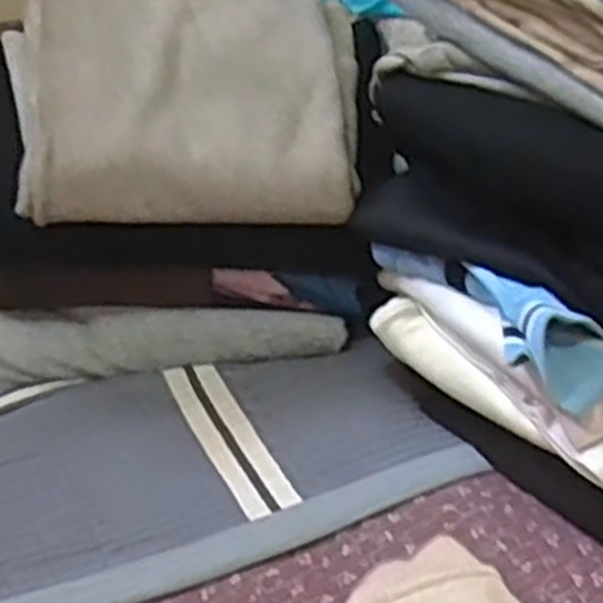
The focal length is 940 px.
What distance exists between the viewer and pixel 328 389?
0.74 metres

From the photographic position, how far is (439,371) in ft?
2.15

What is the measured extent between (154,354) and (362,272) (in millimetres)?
180

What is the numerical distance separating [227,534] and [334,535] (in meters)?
0.07

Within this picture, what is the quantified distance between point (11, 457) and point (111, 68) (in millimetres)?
297

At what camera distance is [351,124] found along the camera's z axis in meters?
0.74

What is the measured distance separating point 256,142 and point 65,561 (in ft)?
1.06

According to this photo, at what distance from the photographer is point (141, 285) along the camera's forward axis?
77.1cm

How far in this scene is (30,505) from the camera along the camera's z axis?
2.191 ft

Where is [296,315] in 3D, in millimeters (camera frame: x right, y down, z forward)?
(-2, 12, 760)

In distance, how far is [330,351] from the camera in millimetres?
774

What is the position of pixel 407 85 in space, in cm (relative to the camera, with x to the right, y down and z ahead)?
(7.5, -14.8, 65.6)

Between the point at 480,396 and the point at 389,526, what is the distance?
107mm

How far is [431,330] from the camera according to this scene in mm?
667

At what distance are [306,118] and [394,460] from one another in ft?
0.87

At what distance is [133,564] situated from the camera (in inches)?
24.01

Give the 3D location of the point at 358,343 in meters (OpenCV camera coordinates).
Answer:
(0.048, 0.036, 0.782)

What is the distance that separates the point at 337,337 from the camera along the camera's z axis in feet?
2.50
